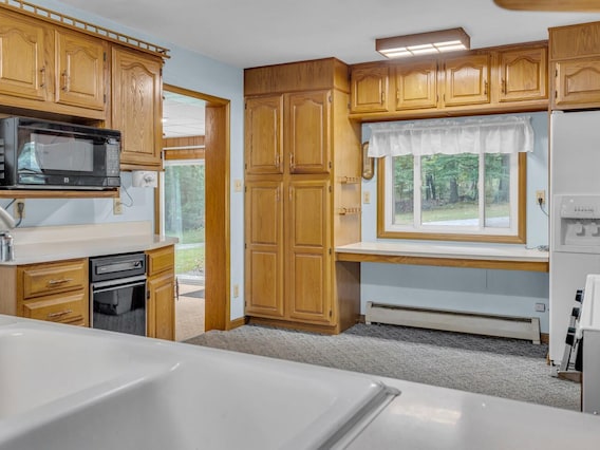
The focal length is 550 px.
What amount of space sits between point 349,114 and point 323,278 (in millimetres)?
1471

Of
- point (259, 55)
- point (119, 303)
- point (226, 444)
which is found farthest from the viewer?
point (259, 55)

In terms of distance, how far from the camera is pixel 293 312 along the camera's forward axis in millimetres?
4887

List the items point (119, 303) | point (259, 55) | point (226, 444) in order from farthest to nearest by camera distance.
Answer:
point (259, 55) > point (119, 303) > point (226, 444)

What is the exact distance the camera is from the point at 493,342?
4530 mm

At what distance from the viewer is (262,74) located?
496cm

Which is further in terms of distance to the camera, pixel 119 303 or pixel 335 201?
pixel 335 201

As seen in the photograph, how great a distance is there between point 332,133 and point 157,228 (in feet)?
8.75

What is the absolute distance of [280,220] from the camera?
16.2 feet

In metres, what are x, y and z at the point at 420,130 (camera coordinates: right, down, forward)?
(1.07, -0.84, 4.92)

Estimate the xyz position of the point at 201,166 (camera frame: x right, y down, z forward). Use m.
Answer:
(-1.47, -0.87, 8.18)

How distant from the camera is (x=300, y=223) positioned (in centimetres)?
484

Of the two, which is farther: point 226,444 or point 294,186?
point 294,186

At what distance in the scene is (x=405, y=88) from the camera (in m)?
4.65

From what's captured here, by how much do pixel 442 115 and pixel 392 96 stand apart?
47 cm

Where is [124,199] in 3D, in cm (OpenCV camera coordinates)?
(-126, -19, 392)

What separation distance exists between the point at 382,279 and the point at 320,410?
4385mm

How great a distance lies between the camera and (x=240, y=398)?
97 cm

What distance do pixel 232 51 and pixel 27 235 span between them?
7.15 feet

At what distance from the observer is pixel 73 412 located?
833mm

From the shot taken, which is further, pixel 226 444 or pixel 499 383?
pixel 499 383

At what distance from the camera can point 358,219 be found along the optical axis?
526 centimetres

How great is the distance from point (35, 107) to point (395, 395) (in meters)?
2.76
